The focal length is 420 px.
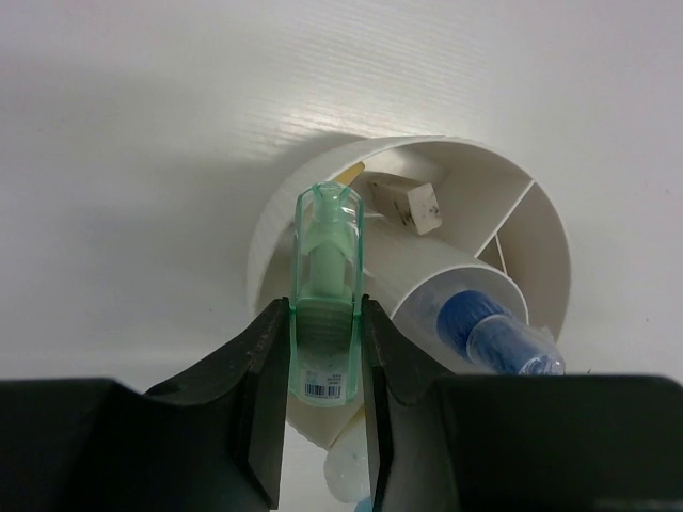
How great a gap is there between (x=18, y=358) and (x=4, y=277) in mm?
46

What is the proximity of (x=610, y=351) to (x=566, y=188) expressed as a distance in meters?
0.153

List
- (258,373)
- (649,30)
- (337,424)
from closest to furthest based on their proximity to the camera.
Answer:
1. (258,373)
2. (337,424)
3. (649,30)

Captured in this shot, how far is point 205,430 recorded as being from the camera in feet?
0.169

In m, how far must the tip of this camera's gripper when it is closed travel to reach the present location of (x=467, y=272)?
0.052

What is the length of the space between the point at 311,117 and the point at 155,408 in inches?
8.37

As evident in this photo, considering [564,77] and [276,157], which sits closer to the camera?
[276,157]

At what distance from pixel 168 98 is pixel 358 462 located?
0.193 metres

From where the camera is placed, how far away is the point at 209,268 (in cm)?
24.0

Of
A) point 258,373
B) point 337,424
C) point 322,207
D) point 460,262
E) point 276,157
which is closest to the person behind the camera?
point 258,373

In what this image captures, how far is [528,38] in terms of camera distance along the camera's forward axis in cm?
25.6

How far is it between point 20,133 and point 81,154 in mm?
26

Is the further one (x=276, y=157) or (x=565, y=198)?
(x=565, y=198)

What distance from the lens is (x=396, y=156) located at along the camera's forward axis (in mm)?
220

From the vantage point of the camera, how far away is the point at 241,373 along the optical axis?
81 millimetres

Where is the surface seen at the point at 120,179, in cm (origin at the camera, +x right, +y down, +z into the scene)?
(-11.7, -4.0, 21.6)

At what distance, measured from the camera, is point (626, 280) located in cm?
32.9

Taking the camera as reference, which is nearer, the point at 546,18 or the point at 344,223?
the point at 344,223

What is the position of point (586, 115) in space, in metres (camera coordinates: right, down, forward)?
(0.163, -0.095, 0.280)

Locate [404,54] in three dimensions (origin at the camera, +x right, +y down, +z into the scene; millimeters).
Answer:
(34, -116, 239)

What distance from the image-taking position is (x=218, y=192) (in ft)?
0.758

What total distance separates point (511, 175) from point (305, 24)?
135 millimetres

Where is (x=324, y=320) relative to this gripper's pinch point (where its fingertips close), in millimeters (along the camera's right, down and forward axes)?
(0, 3, -11)

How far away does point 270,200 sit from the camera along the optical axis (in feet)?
0.774

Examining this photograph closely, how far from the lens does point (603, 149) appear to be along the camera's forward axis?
0.291 metres

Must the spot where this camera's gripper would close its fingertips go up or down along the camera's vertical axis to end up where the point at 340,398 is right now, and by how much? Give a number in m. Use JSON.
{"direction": "down", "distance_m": 0.033}

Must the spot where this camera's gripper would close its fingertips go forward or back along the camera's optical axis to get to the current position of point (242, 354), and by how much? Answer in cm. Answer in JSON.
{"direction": "back", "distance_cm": 5.7}
